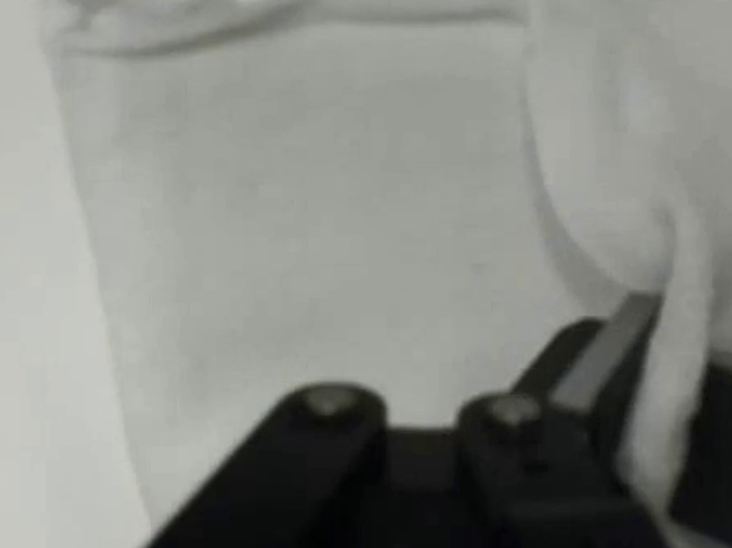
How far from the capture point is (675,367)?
0.14 meters

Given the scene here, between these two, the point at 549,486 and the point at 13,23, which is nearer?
the point at 549,486

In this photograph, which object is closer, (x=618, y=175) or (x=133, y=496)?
(x=618, y=175)

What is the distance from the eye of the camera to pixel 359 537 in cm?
11.1

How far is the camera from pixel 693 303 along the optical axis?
0.16m

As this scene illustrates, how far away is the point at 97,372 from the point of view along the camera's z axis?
0.766 ft

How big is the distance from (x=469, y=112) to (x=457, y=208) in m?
0.01

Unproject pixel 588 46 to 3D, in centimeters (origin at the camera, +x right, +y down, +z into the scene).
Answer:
(3.1, -3.2, 16.7)

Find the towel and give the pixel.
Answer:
[298,177]

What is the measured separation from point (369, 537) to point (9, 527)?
15.8cm

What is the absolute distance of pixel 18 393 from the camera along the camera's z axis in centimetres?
24.5

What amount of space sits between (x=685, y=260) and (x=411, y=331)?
4.5 centimetres

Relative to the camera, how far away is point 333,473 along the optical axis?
11.6cm

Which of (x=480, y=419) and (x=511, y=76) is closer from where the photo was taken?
(x=480, y=419)

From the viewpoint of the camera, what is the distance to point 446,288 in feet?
0.60

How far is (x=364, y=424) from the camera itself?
4.89 inches

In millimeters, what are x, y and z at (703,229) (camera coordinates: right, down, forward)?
(46, -6, 160)
